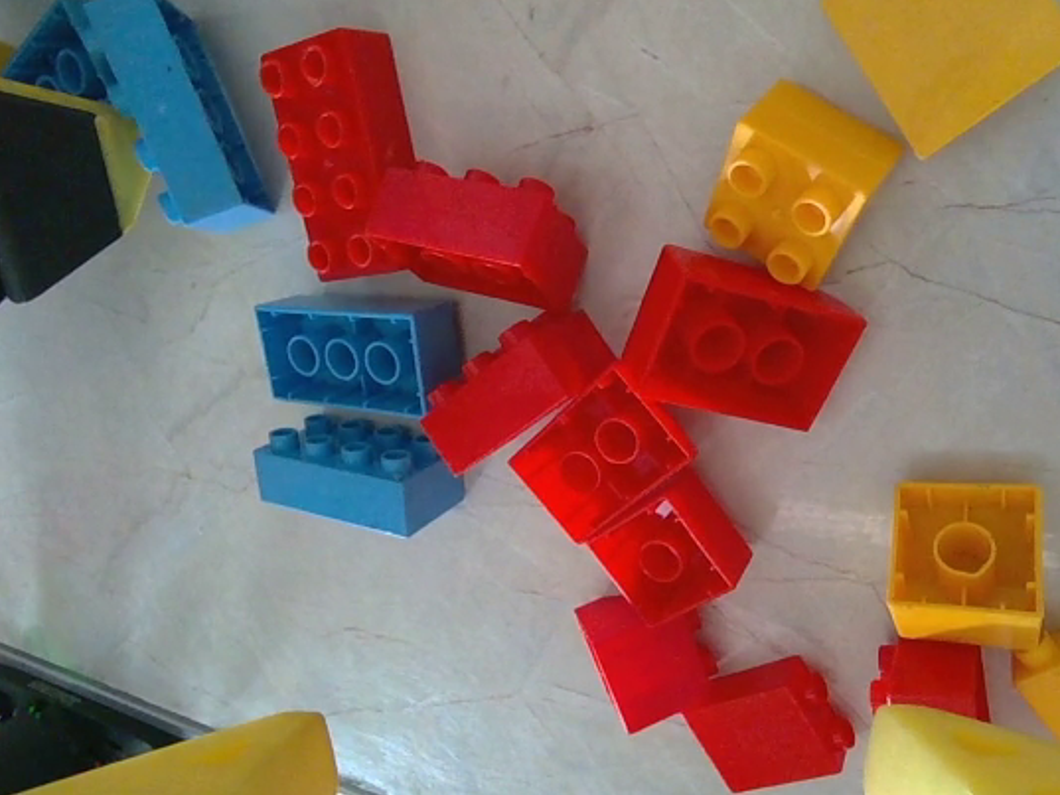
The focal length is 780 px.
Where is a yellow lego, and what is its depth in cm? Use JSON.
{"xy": [802, 170], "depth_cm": 16.1}
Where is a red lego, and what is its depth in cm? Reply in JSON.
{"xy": [733, 342], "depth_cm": 18.2}
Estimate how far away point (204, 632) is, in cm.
37.4
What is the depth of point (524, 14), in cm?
19.7
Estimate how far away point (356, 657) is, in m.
0.328
